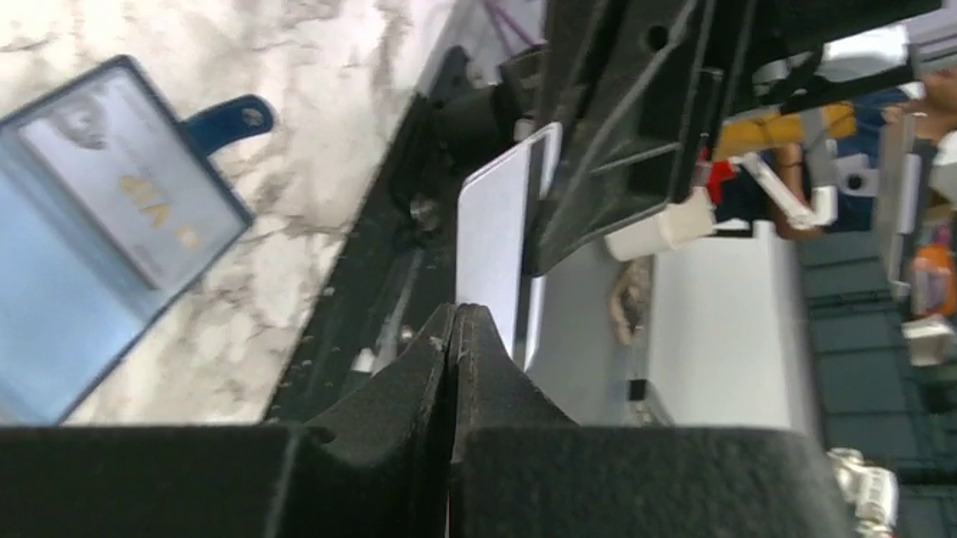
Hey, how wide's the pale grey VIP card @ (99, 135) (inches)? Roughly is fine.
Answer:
approx. 2 in
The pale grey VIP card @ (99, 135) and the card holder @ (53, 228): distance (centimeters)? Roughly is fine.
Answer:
approx. 5 cm
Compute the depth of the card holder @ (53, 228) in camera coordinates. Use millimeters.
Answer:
approx. 249 mm
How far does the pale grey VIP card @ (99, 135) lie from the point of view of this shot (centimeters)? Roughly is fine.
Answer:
approx. 27 cm
